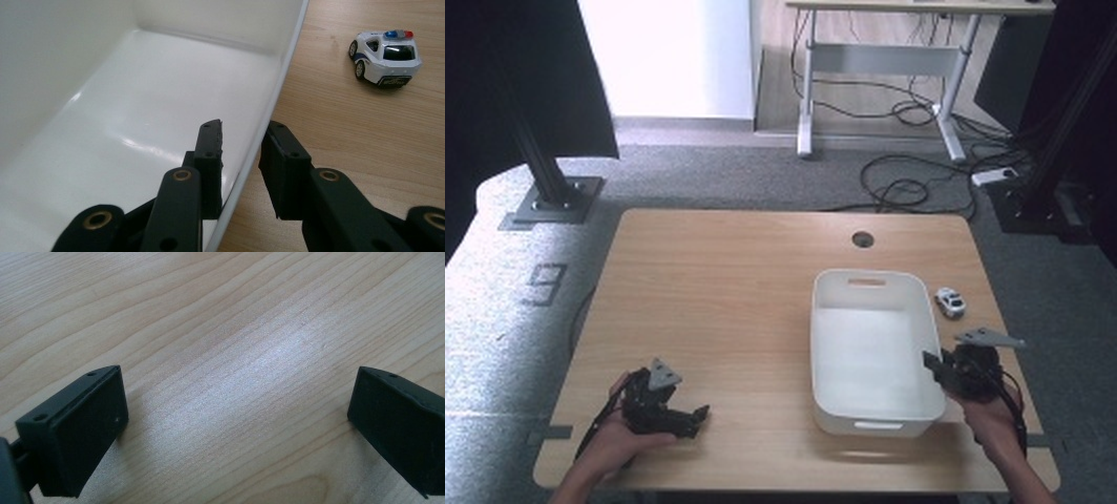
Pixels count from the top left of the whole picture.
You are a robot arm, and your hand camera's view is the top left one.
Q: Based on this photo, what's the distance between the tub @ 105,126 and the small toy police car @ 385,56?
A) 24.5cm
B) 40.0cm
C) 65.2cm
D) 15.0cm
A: A)
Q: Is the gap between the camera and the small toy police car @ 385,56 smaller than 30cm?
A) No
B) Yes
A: B)
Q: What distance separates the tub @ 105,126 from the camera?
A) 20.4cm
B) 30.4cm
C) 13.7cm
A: A)
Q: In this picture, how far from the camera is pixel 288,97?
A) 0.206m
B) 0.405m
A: A)
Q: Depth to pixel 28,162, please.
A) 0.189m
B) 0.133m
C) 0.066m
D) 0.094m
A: A)
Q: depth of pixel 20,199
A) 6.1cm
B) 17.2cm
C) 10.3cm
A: B)
